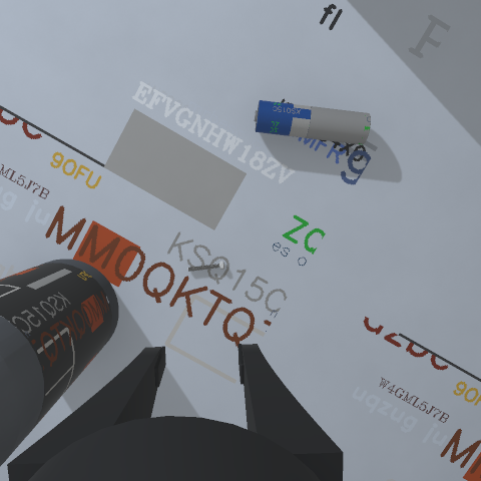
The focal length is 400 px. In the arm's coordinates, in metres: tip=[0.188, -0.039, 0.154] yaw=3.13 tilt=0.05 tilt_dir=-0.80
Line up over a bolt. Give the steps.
Bolt: at (207, 267)
Going straight down, the gripper lands at: (215, 292)
Error right in the image: about -0.004 m
Error up in the image: about 0.017 m
Image right, in the arm's axes = (cos(yaw), sin(yaw)) = (cos(3.13), sin(3.13)) = (-1.000, 0.012)
Image up, in the arm's axes = (-sin(yaw), cos(yaw)) = (-0.012, -1.000)
Move = error right * image right + error up * image up = -0.004 * (-1.000, 0.012) + 0.017 * (-0.012, -1.000) = (0.004, -0.017) m
Target = tip + move = (0.188, -0.039) + (0.004, -0.017) = (0.192, -0.056) m
Distance to move = sqrt(0.004^2 + (-0.017)^2) = 0.017 m
Lined up already (within 0.02 m)? 0.017 < 0.02, so yes
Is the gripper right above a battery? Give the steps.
Battery: at (312, 122)
Going straight down, the gripper lands at: (215, 292)
Error right in the image: about 0.060 m
Error up in the image: about 0.103 m
Image right, in the arm's axes = (cos(yaw), sin(yaw)) = (cos(3.13), sin(3.13)) = (-1.000, 0.012)
Image up, in the arm's axes = (-sin(yaw), cos(yaw)) = (-0.012, -1.000)
Move = error right * image right + error up * image up = 0.060 * (-1.000, 0.012) + 0.103 * (-0.012, -1.000) = (-0.061, -0.102) m
Target = tip + move = (0.188, -0.039) + (-0.061, -0.102) = (0.127, -0.141) m
Distance to move = sqrt((-0.061)^2 + (-0.102)^2) = 0.119 m
Lined up (within 0.02 m)? 0.119 >= 0.02, so no
